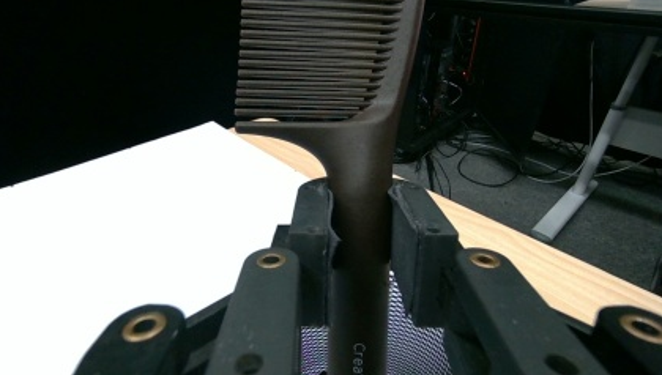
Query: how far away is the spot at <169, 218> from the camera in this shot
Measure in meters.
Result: 0.329 meters
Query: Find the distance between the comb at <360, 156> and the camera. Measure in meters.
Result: 0.085 meters
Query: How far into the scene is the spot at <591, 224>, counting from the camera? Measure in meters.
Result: 1.236 meters
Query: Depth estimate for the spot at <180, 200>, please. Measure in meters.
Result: 0.353 meters
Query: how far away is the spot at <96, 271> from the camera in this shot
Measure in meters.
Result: 0.274 meters
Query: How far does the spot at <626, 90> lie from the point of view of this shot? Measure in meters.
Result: 1.096 meters
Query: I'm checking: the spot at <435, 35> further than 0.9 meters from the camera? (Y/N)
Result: Y
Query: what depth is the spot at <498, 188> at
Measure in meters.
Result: 1.433 meters
